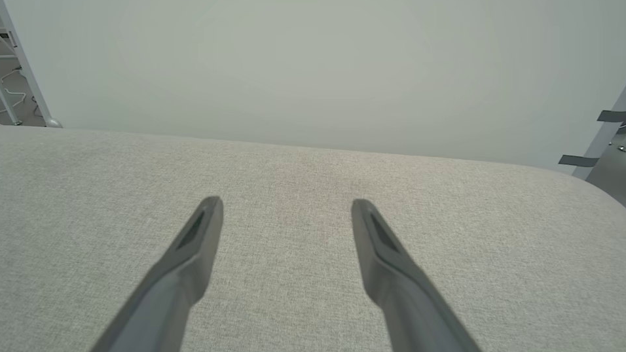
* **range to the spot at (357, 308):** 9.6 inches
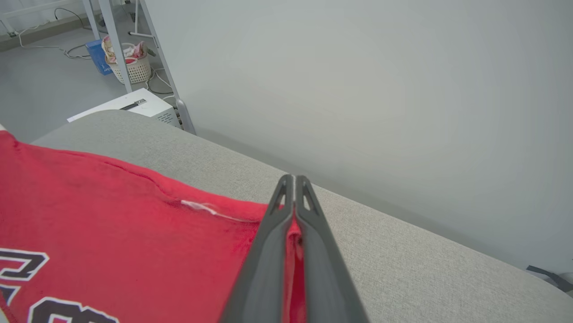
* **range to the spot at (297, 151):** 24.6 inches
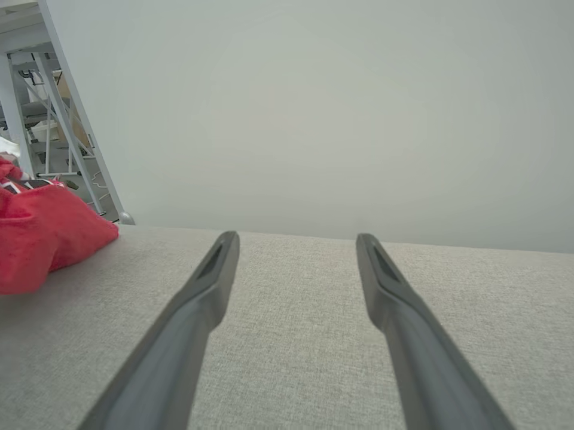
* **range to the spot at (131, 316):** 10.4 inches
